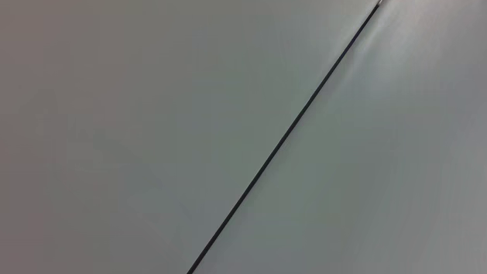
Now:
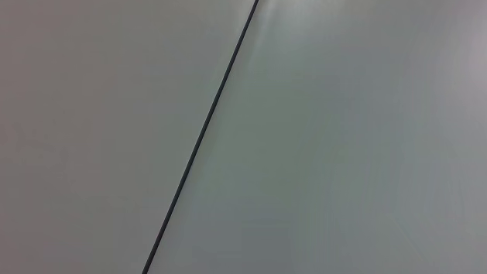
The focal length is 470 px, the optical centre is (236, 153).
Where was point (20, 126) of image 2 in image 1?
[120, 100]
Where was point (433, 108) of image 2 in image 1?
out of view
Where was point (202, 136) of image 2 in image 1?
[276, 149]
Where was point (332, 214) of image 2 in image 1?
[386, 255]
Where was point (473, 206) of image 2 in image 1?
out of view
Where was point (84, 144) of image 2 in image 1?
[171, 130]
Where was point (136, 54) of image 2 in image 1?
[234, 60]
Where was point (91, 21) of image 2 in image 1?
[202, 22]
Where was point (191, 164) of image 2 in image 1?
[261, 172]
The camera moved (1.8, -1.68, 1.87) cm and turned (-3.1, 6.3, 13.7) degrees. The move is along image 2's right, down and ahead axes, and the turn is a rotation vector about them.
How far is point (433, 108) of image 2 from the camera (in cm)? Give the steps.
Same point in image 1: out of view, so can't triangulate
Depth ≈ 55.8 cm
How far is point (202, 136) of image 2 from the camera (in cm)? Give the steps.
Same point in image 1: (276, 149)
Lens distortion: small
With the camera's turn undone = (276, 149) rotated by (3.1, -6.3, -13.7) degrees = (220, 121)
Disparity in x = 220 − 202 = 18 px
Pixels from centre = 220 − 236 = -16 px
Depth = (focal length × move right − pixels from centre × move ahead) / disparity = (470 × 1.8 − (-16) × 1.87) / 18 = (846 − (-29.92)) / 18 = 875.92 / 18 = 48.7 cm
